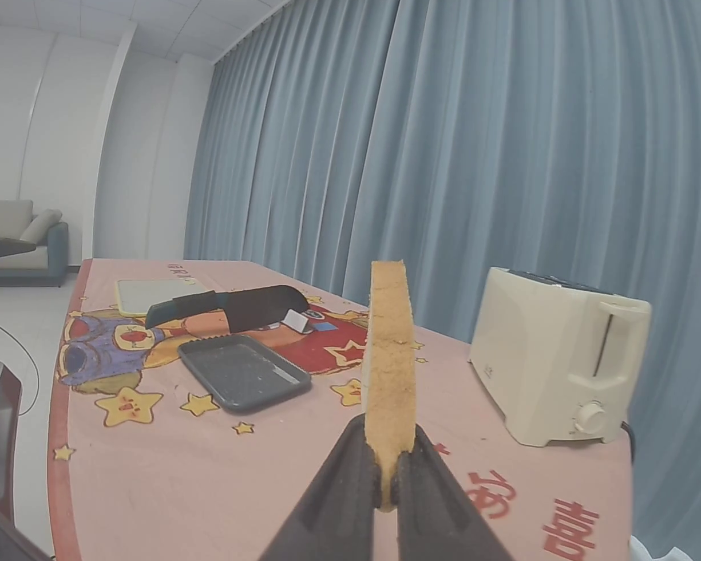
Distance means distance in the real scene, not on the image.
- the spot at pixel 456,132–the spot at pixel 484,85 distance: 22.3 cm.
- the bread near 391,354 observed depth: 8.2 cm.
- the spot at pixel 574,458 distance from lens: 21.4 cm.
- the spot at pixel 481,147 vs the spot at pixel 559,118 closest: The spot at pixel 559,118.
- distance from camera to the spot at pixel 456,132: 99.6 cm.
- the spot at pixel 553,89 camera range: 73.6 cm.
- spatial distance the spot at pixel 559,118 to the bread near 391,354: 106.8 cm.
